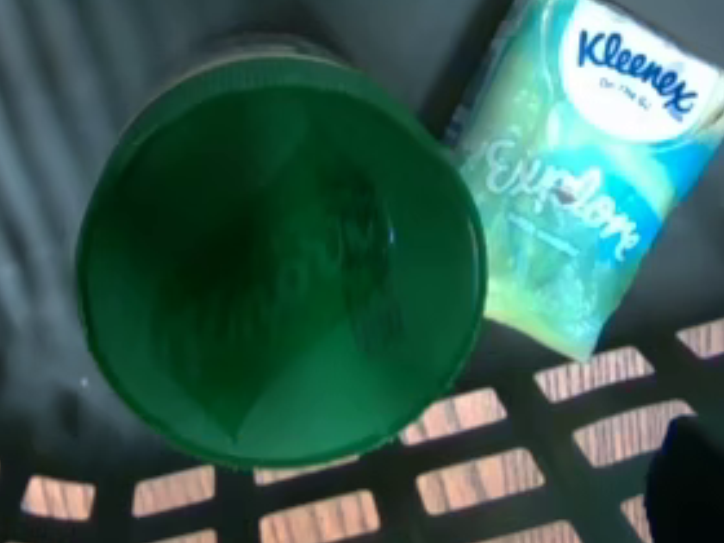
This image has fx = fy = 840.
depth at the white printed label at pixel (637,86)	18 cm
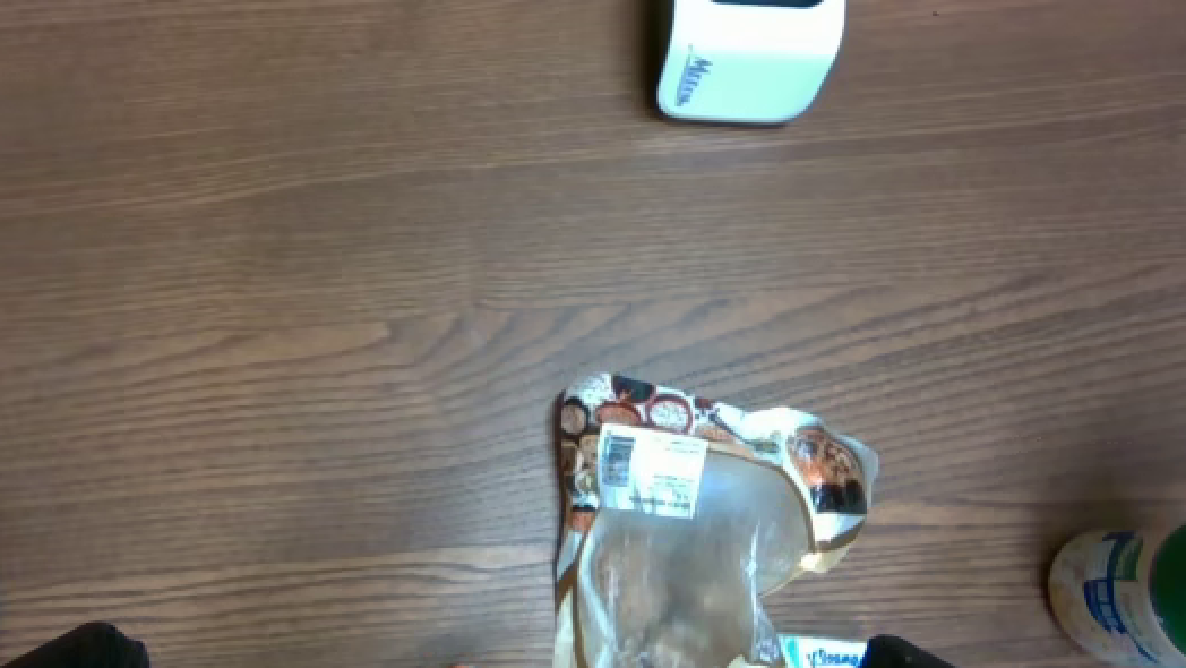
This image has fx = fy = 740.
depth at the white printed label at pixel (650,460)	33 cm
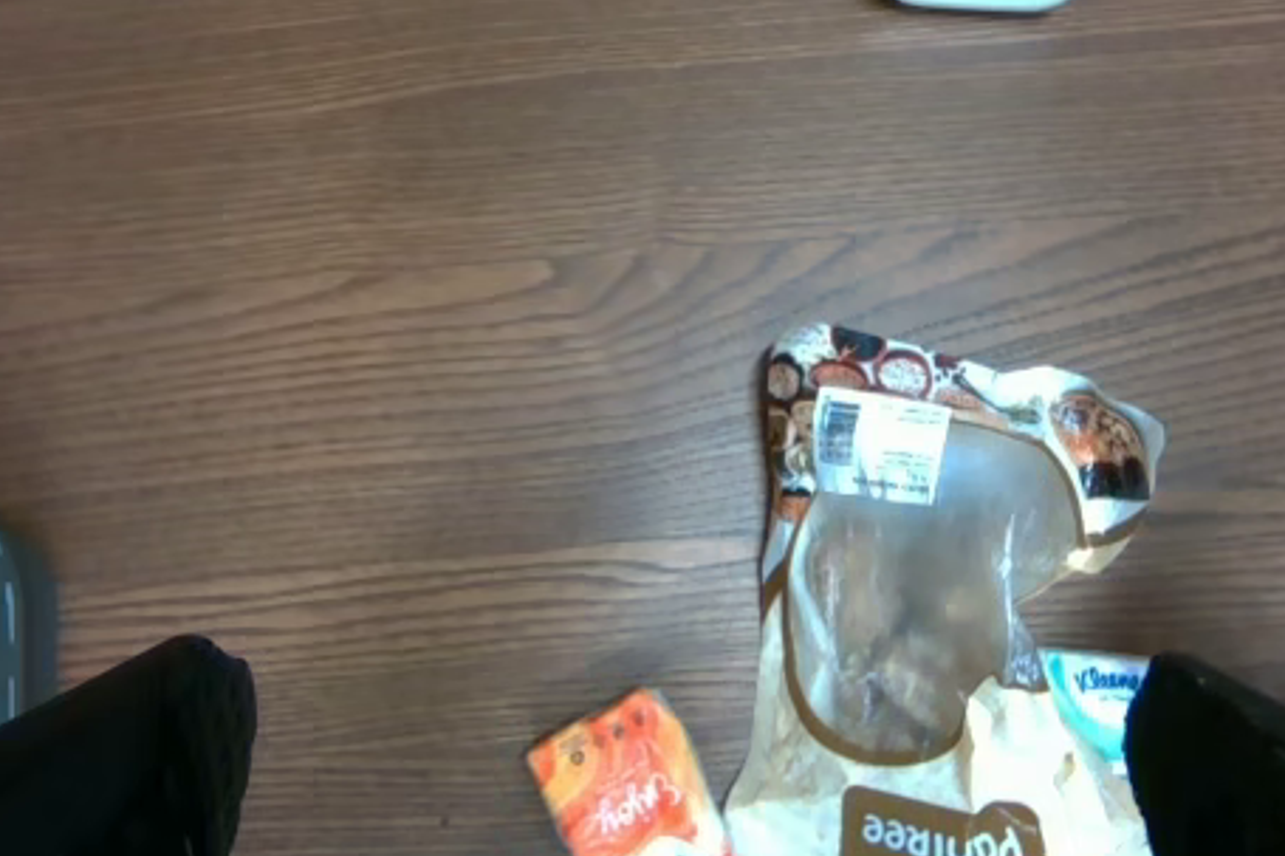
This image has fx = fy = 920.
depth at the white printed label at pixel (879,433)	33 cm
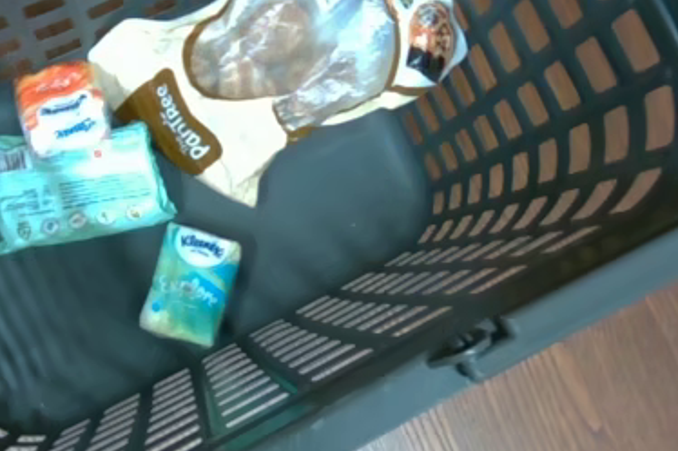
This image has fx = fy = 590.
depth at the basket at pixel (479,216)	36 cm
